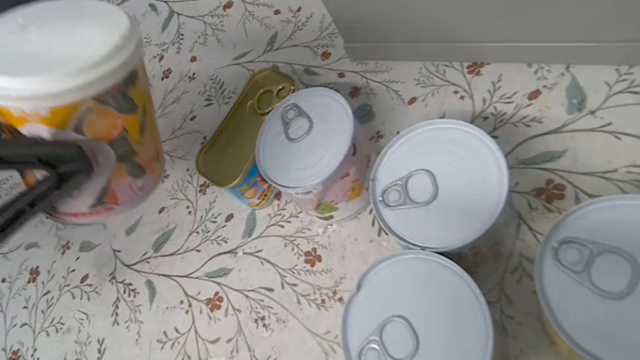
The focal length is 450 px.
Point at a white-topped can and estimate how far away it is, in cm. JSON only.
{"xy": [309, 152], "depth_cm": 30.7}
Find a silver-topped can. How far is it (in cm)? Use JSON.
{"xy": [422, 340], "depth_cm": 22.1}
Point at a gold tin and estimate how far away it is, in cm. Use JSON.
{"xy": [224, 160], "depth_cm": 35.8}
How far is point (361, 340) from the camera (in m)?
0.23
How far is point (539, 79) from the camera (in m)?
0.32
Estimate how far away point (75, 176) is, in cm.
18.0
